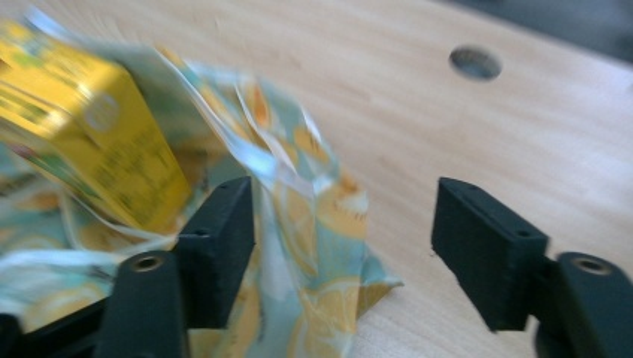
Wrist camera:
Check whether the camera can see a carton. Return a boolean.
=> true
